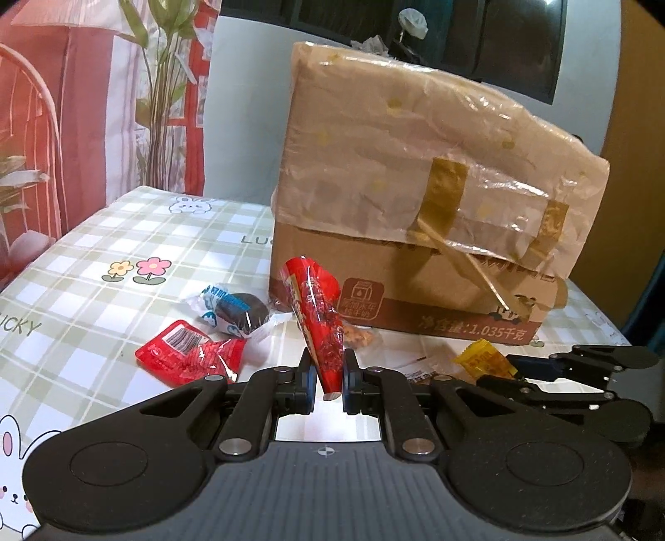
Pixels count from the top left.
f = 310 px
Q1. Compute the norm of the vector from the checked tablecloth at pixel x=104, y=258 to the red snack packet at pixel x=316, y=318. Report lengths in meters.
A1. Roughly 0.308 m.

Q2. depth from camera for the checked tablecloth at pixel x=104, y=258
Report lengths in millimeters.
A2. The depth is 295 mm.

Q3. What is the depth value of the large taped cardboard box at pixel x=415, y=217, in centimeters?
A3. 22.0 cm, roughly.

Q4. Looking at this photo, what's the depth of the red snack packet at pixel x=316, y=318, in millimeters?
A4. Close to 131 mm.

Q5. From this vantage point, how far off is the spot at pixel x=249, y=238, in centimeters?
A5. The spot at pixel x=249, y=238 sits about 39.3 cm away.

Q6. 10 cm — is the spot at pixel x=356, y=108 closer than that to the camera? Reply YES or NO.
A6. NO

